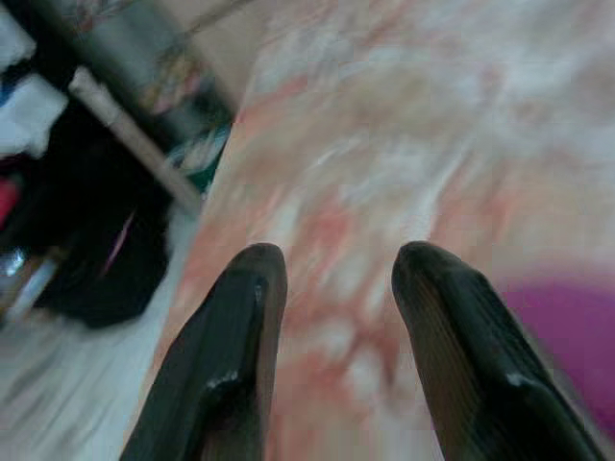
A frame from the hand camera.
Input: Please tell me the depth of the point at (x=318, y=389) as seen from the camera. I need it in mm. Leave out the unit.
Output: 229
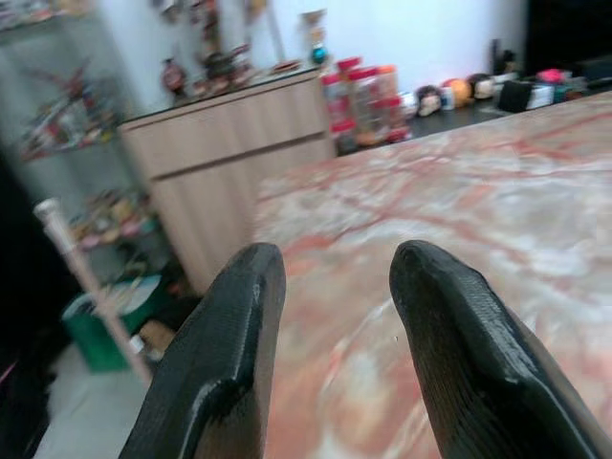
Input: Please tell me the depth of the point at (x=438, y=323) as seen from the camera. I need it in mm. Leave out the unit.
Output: 73
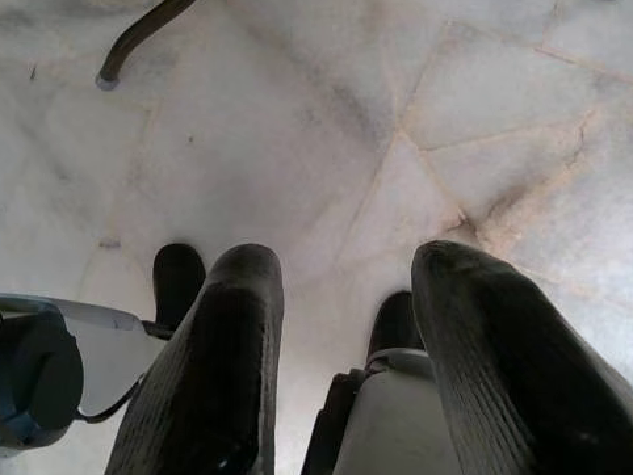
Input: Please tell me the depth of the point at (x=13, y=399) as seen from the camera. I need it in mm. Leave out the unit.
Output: 292
